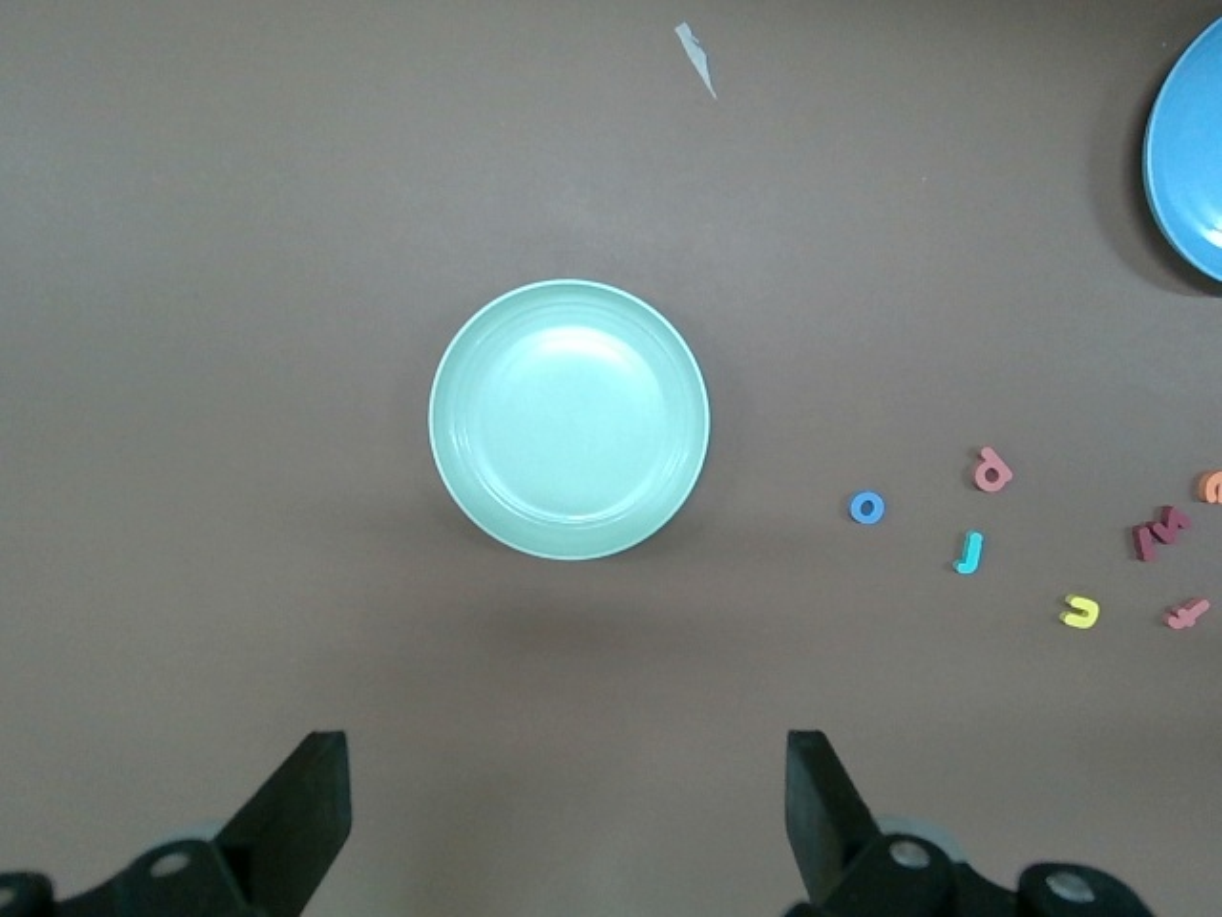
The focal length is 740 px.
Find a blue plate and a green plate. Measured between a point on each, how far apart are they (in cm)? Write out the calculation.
Blue plate: pixel (1192, 155), depth ≈ 51.9 cm
Green plate: pixel (568, 419), depth ≈ 54.0 cm
Offset across the image ≈ 47.9 cm
Depth offset = 54.0 - 51.9 = 2.1 cm
Straight-line distance = √(offset across the image² + depth offset²) = √(47.9² + 2.1²) = 47.9 cm
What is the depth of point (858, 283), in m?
0.535
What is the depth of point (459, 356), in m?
0.517
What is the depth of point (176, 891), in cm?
9.8
